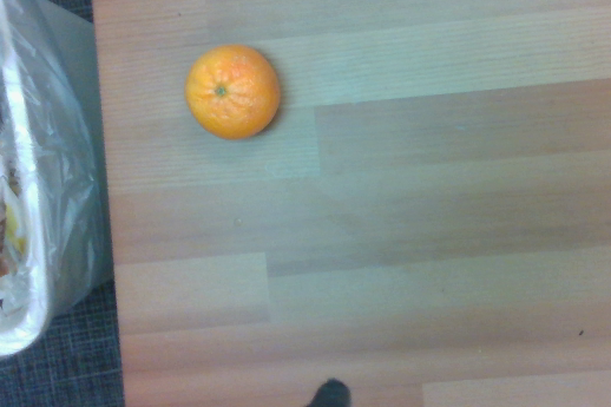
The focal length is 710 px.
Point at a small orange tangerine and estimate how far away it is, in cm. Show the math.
Position in the image: (232, 91)
Edges: (184, 92), (280, 92)
Apparent span = 280 - 184 = 96 px
Physical span ≈ 5.5 cm
Distance = focal length * physical span / apparent span = 710 * 5.5 / 96 = 40.7 cm
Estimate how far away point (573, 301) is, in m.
0.435
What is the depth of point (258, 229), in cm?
44.6
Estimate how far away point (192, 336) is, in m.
0.442
